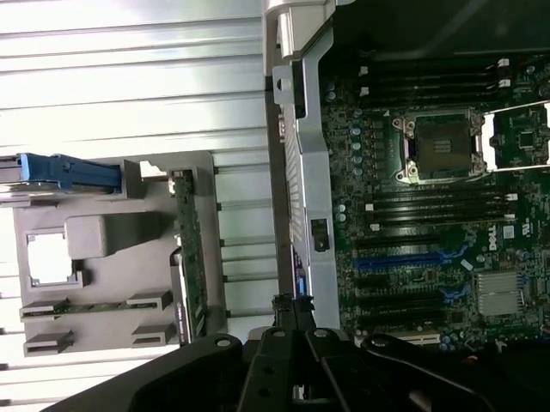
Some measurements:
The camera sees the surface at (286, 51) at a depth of 20.8cm.
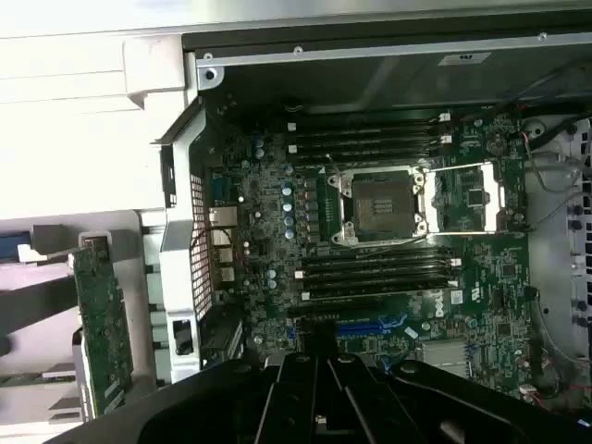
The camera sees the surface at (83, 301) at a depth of 28.8cm.
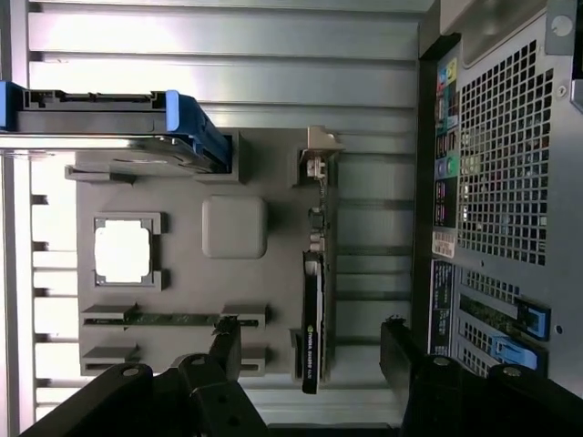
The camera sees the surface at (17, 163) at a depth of 30.2cm.
